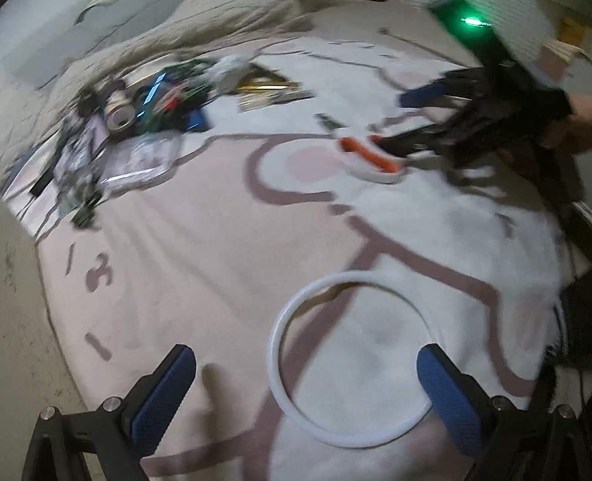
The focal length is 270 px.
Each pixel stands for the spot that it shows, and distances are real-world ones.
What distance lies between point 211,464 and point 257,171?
0.604 feet

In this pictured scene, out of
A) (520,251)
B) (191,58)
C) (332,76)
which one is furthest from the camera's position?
(191,58)

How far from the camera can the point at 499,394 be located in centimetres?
8.9

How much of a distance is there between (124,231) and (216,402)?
5.65 inches

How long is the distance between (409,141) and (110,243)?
233 millimetres

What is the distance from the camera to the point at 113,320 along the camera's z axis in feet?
0.436

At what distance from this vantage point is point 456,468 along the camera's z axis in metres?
0.073

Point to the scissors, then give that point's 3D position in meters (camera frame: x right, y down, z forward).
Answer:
(368,160), at (0.051, -0.059, 0.182)

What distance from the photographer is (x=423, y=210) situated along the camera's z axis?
15.2cm

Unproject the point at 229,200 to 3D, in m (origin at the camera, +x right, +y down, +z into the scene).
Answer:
(-0.044, -0.027, 0.175)

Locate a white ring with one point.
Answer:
(276, 342)

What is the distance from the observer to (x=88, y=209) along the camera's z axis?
0.622ft

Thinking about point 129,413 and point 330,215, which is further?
point 330,215

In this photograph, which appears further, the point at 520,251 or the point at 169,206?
the point at 169,206

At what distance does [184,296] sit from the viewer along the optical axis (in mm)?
138

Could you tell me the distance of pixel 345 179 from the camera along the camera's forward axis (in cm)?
17.4

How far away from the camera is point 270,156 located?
0.198m

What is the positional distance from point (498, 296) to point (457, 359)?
0.154 feet

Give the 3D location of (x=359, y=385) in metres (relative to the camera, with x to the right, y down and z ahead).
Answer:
(0.028, 0.063, 0.102)
